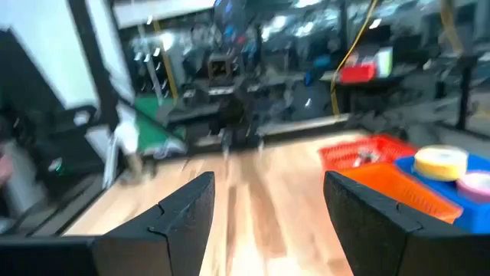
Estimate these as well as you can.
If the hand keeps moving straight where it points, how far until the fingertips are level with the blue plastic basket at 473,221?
14.9 centimetres or so.
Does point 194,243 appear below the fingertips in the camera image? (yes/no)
Yes.
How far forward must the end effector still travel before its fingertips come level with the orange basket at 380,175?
The orange basket at 380,175: 28.0 centimetres.
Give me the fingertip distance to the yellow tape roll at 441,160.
roughly 37.6 centimetres
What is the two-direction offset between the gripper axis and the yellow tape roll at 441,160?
The gripper should go 27.4 centimetres to the right and 10.4 centimetres down.
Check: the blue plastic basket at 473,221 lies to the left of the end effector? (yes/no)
No.
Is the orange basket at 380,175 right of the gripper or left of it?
Right, no doubt.
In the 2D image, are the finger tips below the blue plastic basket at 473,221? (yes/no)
No.
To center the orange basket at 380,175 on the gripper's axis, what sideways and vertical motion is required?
The alignment correction needed for the orange basket at 380,175 in the tool frame is 21.3 centimetres to the right and 15.5 centimetres down.
